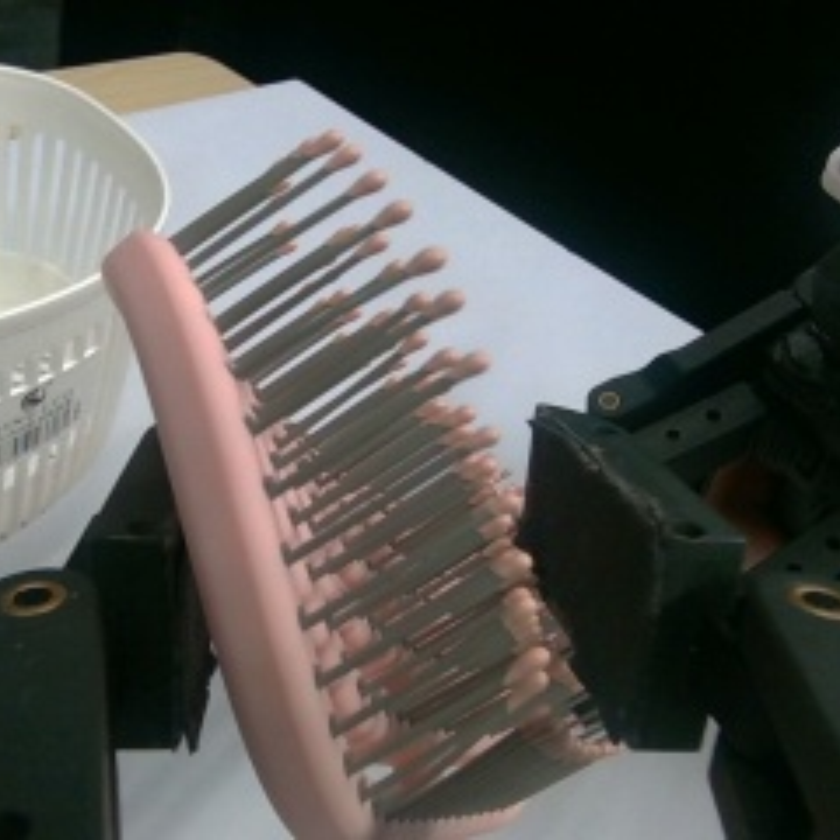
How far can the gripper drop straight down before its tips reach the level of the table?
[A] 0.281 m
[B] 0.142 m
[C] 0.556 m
[B]
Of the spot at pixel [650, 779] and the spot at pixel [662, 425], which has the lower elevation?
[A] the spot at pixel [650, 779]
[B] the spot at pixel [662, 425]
[A]
